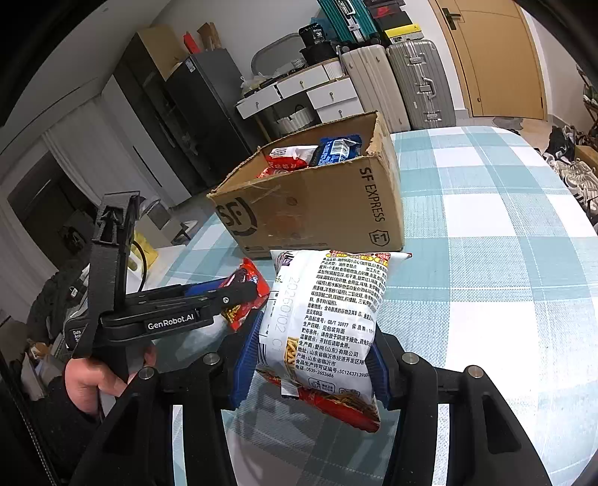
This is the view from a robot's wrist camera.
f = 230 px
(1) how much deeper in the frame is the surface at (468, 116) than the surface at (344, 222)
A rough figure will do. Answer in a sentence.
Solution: The difference in camera distance, the surface at (468, 116) minus the surface at (344, 222), is 116cm.
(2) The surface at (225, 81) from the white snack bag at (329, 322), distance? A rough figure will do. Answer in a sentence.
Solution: The straight-line distance between the surface at (225, 81) and the white snack bag at (329, 322) is 232cm.
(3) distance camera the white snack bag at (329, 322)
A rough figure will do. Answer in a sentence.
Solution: The range from the camera to the white snack bag at (329, 322) is 8cm.
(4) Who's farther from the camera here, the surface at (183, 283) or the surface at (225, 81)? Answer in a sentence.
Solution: Checking the surface at (183, 283) against the surface at (225, 81), the farther from the camera turns out to be the surface at (225, 81).
